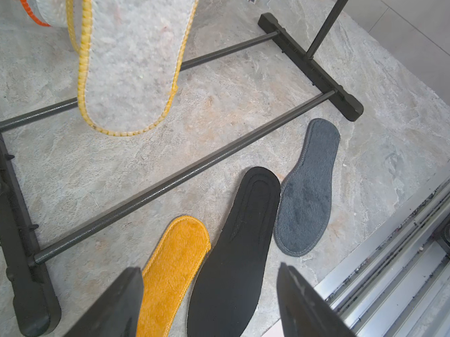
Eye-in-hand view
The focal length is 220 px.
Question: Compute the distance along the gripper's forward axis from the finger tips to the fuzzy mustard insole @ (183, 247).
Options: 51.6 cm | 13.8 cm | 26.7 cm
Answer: 13.8 cm

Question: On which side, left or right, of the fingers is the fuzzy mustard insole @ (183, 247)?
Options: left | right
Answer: left

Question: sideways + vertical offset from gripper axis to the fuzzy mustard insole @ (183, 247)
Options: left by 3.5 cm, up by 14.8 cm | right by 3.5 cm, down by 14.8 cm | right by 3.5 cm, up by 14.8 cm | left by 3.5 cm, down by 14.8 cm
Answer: left by 3.5 cm, down by 14.8 cm

